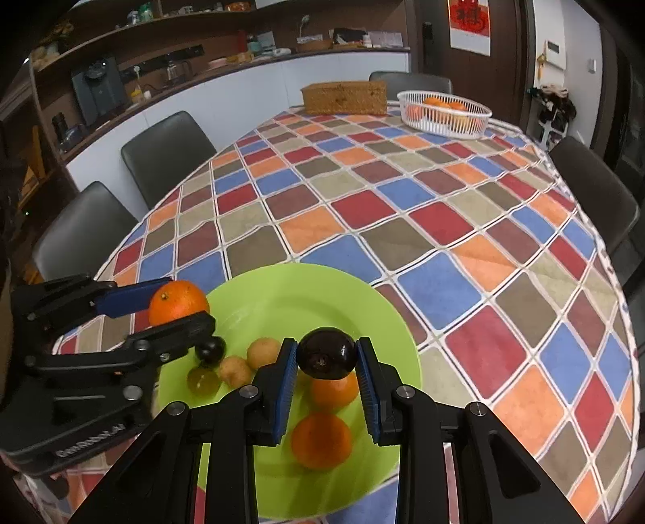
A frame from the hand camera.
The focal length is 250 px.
Of the green grape located at 204,381 and the point at 148,341, is the latter farther from the camera? Answer yes or no.
No

the dark plum located at 327,354 vs the plate located at 306,290, which is further away
The plate

depth from camera for the point at 292,271
23.5 centimeters

Let me check the distance from the dark plum located at 327,354 to the plate located at 306,290.
12.3 centimeters

Need the farther of the point at 316,453 and the point at 509,385 from the camera.
The point at 509,385

how far away is the green grape located at 204,381 from the point at 331,115
75.8 centimeters

What's the camera depth reading for the point at 367,221?
29.8 centimeters

